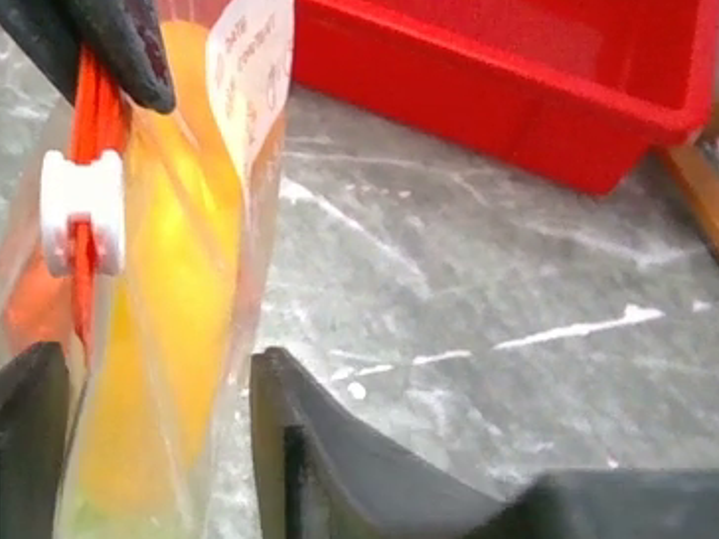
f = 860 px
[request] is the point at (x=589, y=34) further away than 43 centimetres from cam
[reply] Yes
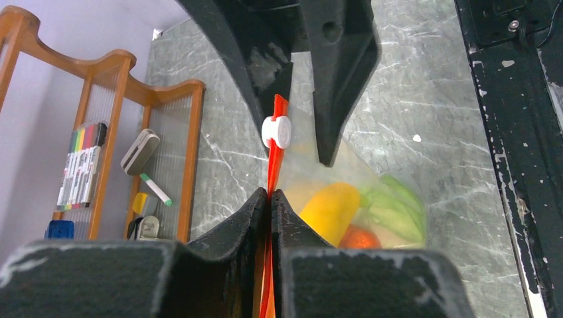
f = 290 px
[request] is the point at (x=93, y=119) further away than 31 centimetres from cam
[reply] Yes
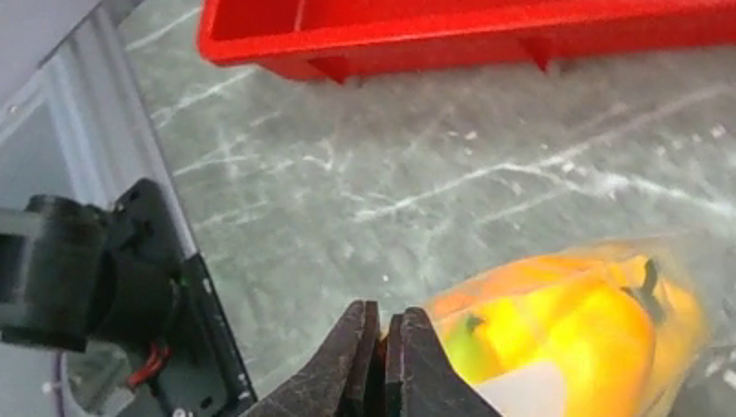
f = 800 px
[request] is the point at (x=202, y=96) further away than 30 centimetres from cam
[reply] Yes
